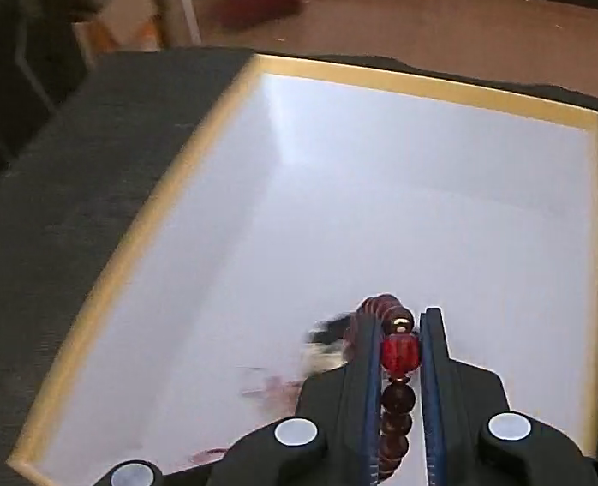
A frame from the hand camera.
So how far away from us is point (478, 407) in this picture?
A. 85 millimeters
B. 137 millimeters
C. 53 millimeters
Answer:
A. 85 millimeters
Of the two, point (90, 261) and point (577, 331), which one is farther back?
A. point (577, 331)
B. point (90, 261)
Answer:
B. point (90, 261)
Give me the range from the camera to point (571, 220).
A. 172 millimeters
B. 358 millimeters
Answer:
B. 358 millimeters
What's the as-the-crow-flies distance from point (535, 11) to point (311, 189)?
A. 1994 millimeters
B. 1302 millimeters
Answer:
B. 1302 millimeters
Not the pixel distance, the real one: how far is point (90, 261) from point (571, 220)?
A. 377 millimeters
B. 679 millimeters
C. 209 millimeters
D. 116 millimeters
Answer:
A. 377 millimeters
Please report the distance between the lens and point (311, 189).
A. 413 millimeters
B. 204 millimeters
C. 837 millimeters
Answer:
A. 413 millimeters
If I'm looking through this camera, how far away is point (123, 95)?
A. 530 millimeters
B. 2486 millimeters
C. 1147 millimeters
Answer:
A. 530 millimeters
